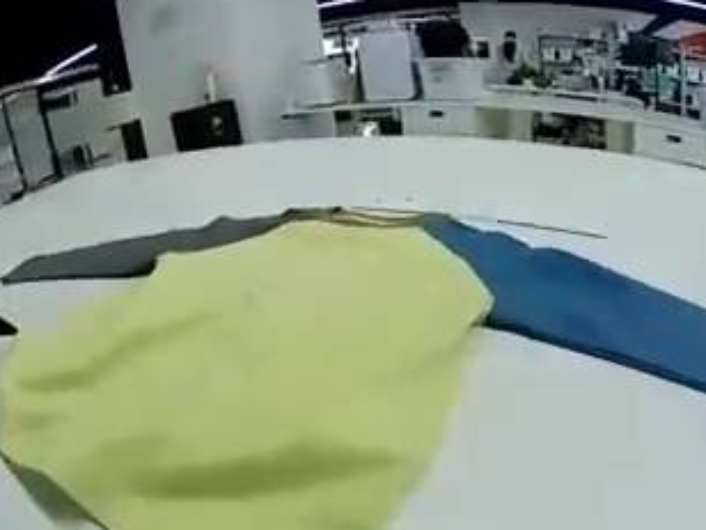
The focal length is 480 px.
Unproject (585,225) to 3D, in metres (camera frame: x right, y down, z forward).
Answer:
(0.244, -0.051, 0.470)

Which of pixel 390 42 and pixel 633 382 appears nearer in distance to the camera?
pixel 633 382

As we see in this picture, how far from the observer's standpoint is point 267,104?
298.2cm

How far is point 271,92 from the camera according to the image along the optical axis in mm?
3025

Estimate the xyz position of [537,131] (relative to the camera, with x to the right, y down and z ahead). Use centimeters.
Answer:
(183.9, -139.3, 449.7)

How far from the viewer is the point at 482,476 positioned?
0.189 m

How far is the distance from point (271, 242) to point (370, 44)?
2323 millimetres

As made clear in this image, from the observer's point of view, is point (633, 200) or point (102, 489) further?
point (633, 200)

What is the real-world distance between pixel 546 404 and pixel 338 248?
9.90 inches

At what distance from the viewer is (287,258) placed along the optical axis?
418 millimetres

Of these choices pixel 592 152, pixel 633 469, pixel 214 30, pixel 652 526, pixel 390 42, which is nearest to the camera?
pixel 652 526

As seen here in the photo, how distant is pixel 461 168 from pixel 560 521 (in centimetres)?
62.9

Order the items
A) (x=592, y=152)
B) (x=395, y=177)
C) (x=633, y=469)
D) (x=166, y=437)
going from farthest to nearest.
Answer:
(x=592, y=152) → (x=395, y=177) → (x=166, y=437) → (x=633, y=469)

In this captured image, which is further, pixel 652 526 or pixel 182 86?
pixel 182 86

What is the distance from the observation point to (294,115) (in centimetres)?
287.3

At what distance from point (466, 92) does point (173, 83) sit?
6.349ft

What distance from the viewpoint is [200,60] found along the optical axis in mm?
2873

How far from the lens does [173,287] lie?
1.213ft

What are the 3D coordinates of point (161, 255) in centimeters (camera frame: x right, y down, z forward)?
(-20.8, -1.6, 50.2)

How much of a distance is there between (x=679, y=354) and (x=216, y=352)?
290 millimetres

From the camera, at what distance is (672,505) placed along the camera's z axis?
0.154 m

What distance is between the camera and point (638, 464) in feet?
0.591

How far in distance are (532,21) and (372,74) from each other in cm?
447.2
